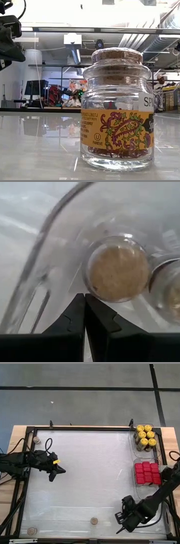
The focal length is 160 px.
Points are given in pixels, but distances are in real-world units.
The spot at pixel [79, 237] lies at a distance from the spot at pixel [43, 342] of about 0.127 m.
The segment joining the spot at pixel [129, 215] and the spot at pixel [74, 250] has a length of 0.057 m.
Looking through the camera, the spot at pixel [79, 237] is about 0.152 m away.
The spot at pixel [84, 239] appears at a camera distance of 0.152 m.
